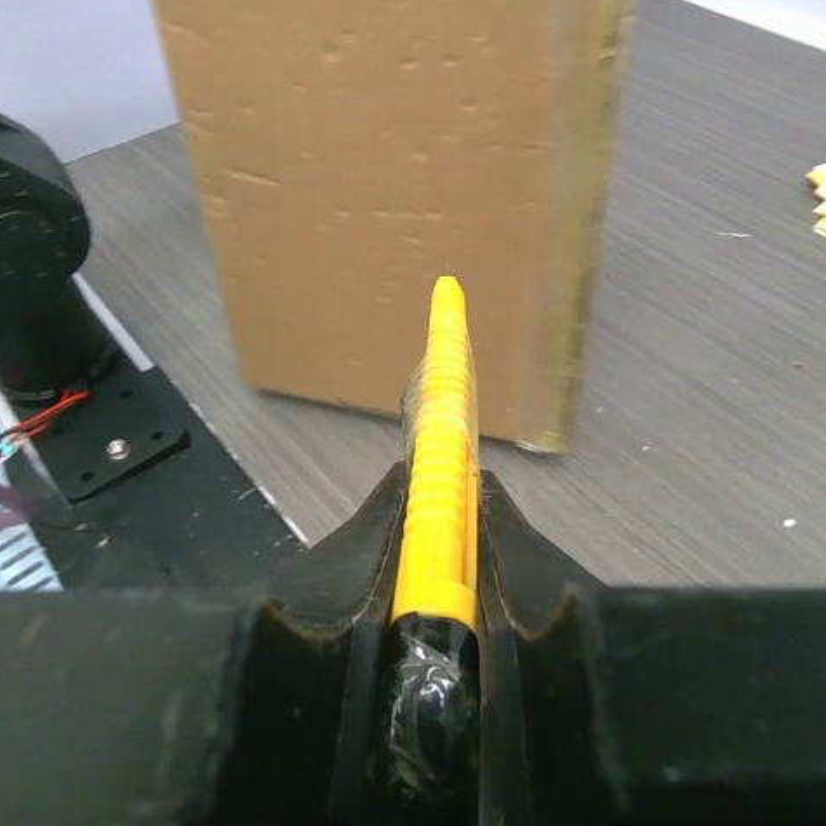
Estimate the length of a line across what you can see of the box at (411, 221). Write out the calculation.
True span ~ 18.1 cm
Edges: (207, 221), (600, 221)
Span in the image = 600 - 207 = 393 px
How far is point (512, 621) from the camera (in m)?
0.069
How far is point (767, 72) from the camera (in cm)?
65.2
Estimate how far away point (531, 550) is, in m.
0.098
